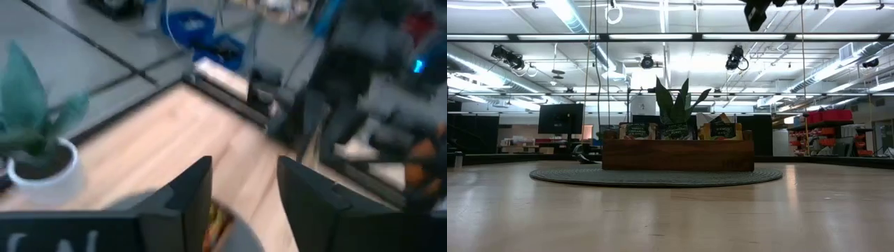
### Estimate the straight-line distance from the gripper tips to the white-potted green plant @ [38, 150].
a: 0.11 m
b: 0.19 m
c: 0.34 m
c

